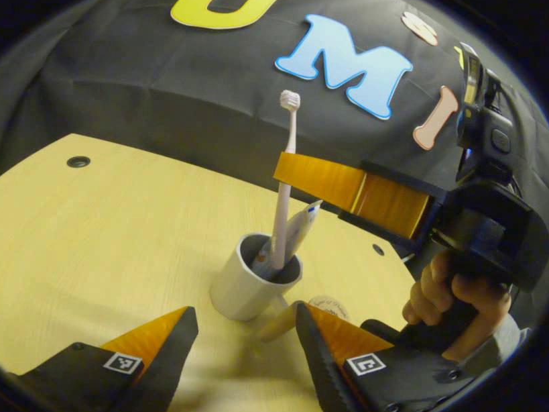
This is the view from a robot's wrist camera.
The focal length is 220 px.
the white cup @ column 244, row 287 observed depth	0.198 m
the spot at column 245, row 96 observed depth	0.462 m
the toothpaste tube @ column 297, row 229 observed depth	0.190 m
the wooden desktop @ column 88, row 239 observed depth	0.204 m
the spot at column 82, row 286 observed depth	0.152 m
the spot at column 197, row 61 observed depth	0.382 m
